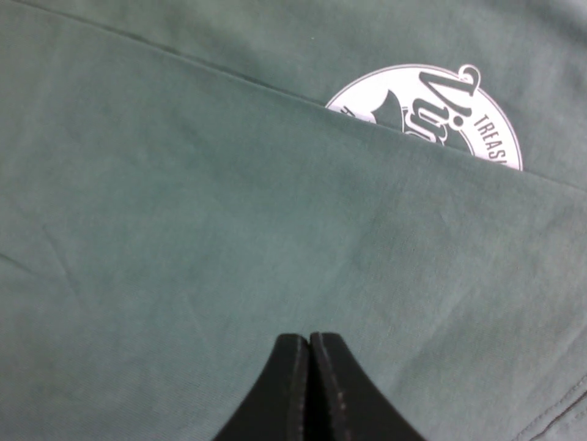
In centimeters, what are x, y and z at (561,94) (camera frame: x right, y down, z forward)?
(10.1, -4.8, 21.2)

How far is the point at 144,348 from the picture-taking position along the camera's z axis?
211mm

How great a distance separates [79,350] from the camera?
21.3cm

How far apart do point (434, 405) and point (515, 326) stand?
4.2 cm

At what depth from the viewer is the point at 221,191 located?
0.22 metres

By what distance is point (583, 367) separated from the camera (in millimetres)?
202

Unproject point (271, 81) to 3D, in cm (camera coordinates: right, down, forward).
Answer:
(-0.9, -5.5, 22.2)

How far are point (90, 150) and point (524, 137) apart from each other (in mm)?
169

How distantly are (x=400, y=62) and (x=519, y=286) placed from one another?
97 mm

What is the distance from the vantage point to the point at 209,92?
0.733 ft

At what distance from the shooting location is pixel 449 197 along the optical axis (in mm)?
210

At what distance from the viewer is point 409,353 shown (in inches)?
8.05

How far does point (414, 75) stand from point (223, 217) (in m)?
0.09

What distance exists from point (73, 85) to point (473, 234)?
6.68 inches

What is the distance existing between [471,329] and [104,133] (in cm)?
16.1

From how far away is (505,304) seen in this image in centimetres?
20.3

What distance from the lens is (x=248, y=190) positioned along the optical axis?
217 millimetres

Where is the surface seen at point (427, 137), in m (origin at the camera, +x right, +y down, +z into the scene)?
(0.052, -0.032, 0.216)
